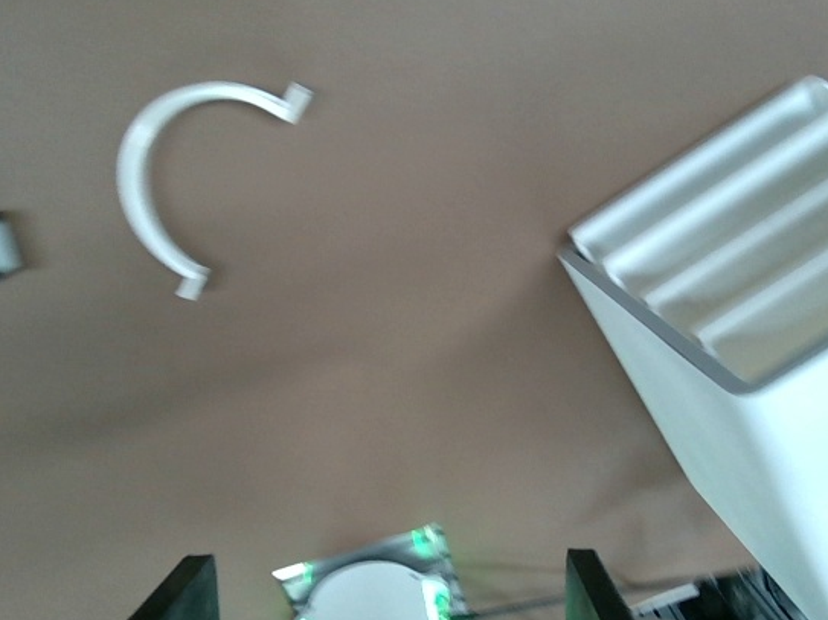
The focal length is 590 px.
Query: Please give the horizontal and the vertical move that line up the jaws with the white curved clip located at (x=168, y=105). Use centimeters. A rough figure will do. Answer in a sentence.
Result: Before approaching the white curved clip located at (x=168, y=105), the arm must first move 19 centimeters left and 21 centimeters up.
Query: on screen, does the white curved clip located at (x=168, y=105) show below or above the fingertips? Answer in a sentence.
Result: The white curved clip located at (x=168, y=105) appears above the fingertips in the image.
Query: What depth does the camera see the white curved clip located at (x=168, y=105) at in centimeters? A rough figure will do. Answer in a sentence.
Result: The white curved clip located at (x=168, y=105) sits 45 centimeters from the camera.
